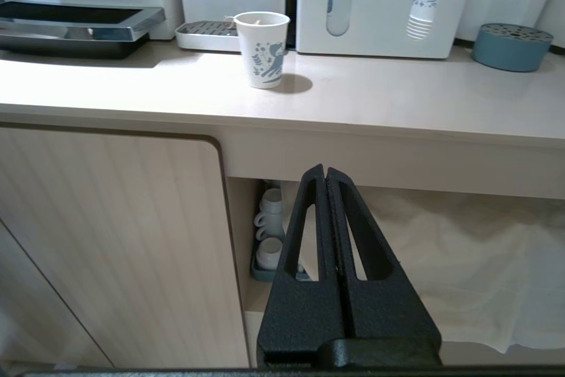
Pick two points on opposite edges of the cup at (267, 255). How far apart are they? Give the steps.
Actual span: about 7.6 cm
Endpoints: (264, 269), (272, 237)
Span in the image = sqrt((272 - 264)^2 + (269 - 237)^2) = 33 px
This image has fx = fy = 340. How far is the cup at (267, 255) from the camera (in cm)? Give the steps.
Depth = focal length * actual span / span in the image = 340 * 7.6 / 33 = 78.3 cm
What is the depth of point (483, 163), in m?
0.460
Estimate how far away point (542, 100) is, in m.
0.509
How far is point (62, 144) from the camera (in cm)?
47.4
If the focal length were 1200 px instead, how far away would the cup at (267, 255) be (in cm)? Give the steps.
Depth = focal length * actual span / span in the image = 1200 * 7.6 / 33 = 276.4 cm
